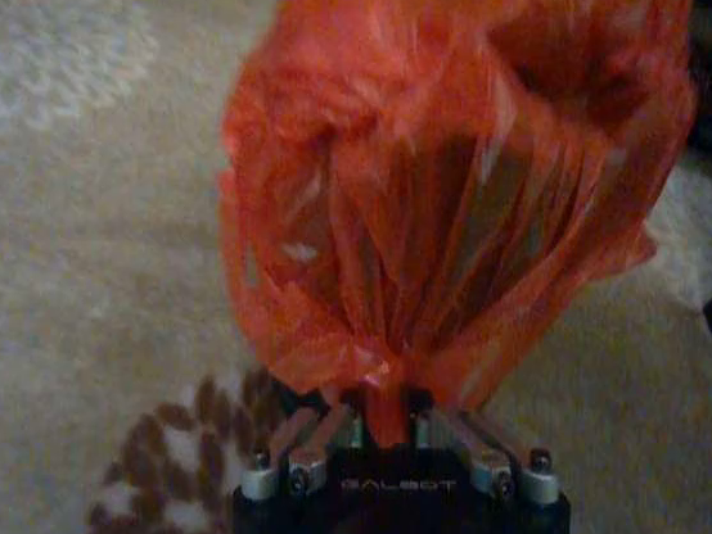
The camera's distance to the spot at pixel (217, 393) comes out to 36.8 centimeters.
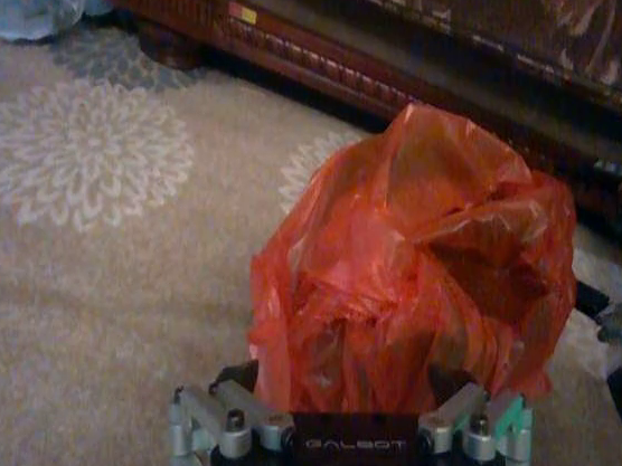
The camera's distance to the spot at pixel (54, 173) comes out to 59.4 centimeters.
